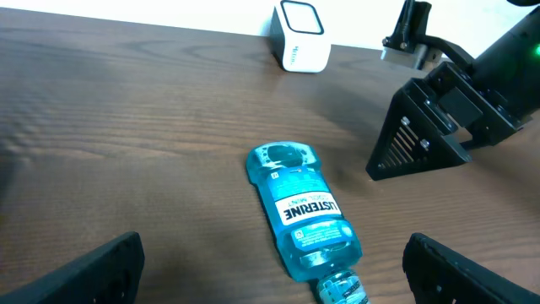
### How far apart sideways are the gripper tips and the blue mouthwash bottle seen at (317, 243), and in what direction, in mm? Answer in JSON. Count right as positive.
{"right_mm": 36}

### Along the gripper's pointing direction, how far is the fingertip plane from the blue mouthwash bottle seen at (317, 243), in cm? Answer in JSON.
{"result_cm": 8.8}

